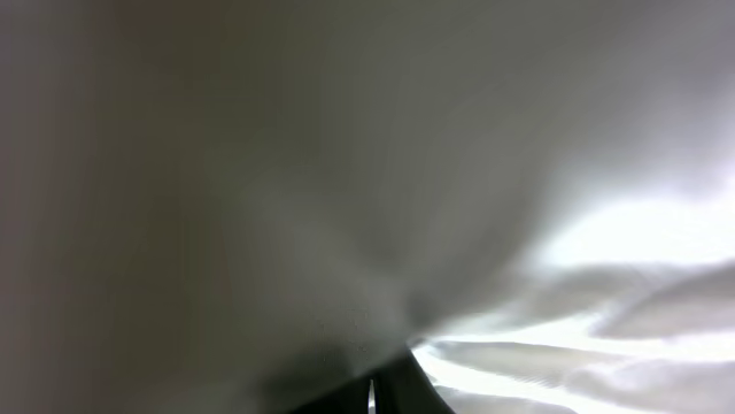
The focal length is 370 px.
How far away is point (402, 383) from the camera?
0.062m

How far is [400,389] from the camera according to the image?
0.197 feet
